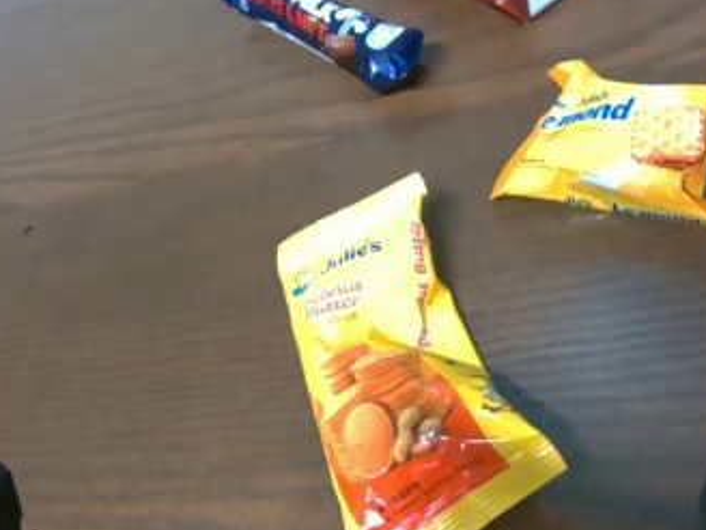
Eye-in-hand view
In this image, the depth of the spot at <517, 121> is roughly 11 in.
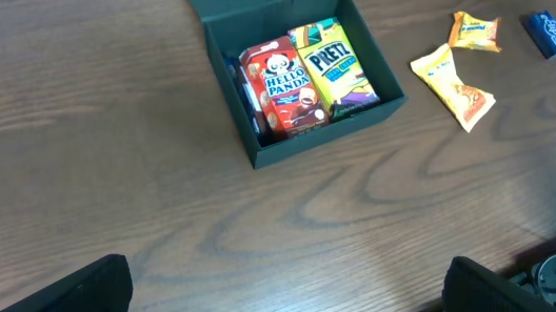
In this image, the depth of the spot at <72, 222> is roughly 16 in.
